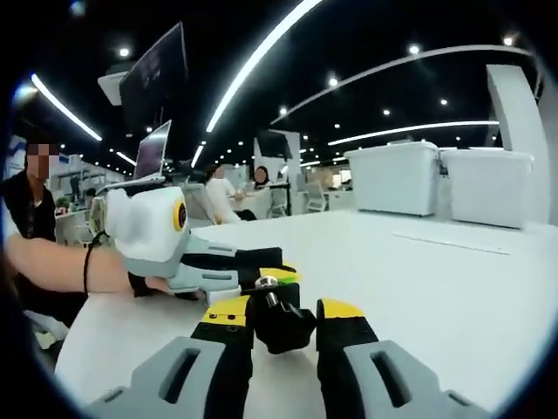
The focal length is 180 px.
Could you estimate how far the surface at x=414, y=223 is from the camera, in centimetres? 47.1 centimetres
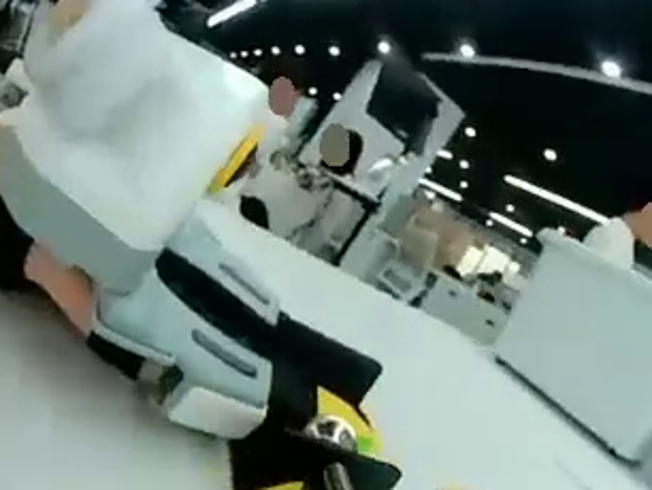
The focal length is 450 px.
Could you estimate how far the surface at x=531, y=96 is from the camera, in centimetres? 400.7 centimetres
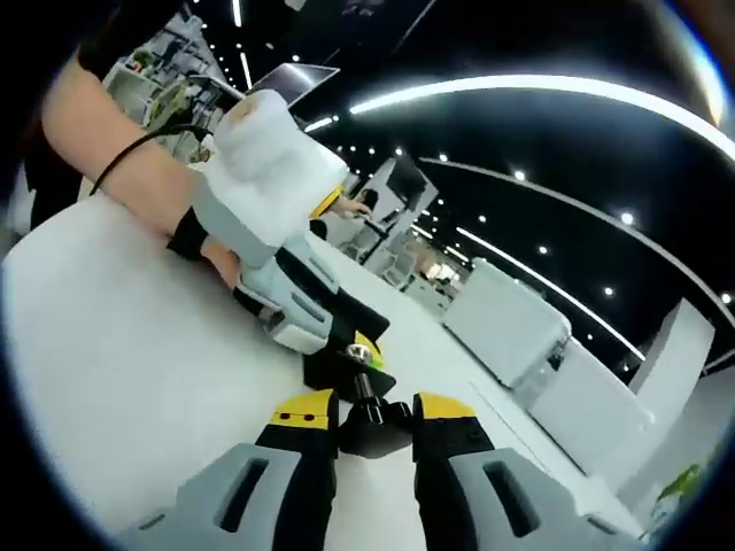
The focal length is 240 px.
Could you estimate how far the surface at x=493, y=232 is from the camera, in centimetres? 469.5 centimetres
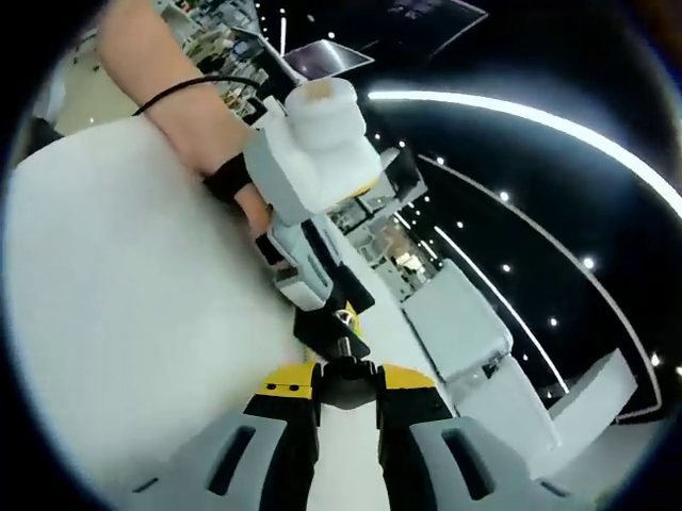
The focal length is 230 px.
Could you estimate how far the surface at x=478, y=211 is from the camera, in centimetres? 390.7 centimetres
